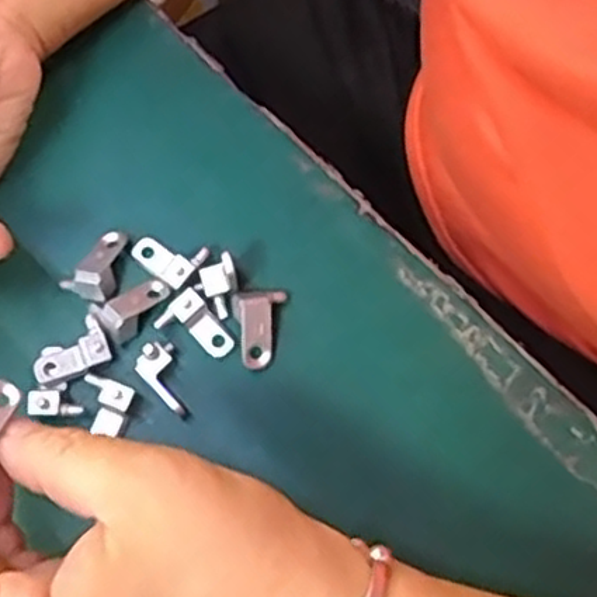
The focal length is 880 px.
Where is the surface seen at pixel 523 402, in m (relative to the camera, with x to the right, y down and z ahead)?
(0.072, 0.033, 0.286)

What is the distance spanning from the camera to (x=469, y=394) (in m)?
0.29

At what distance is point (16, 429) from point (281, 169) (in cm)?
12.7

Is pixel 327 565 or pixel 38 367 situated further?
pixel 38 367

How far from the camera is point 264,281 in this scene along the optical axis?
295 mm

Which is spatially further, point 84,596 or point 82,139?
point 82,139

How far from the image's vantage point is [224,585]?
0.647ft

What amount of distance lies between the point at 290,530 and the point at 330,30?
0.28 m

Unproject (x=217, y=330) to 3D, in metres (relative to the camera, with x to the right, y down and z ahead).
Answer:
(-0.027, 0.010, 0.287)

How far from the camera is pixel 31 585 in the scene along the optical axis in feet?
0.63

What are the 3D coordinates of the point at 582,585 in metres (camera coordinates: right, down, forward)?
(0.086, 0.086, 0.273)

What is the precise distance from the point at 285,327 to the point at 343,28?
0.630 feet

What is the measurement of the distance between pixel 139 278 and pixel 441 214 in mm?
158

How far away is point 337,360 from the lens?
11.36 inches

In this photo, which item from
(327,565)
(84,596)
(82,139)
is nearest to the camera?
(84,596)

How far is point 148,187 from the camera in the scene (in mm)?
303

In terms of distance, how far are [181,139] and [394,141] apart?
0.13m

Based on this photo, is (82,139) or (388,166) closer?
(82,139)

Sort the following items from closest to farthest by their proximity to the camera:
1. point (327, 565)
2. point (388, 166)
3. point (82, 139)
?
1. point (327, 565)
2. point (82, 139)
3. point (388, 166)

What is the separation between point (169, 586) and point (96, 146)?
0.547 ft

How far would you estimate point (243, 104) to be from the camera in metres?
0.31

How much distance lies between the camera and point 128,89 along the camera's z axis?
31.2 centimetres

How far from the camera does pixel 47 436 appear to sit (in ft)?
0.75
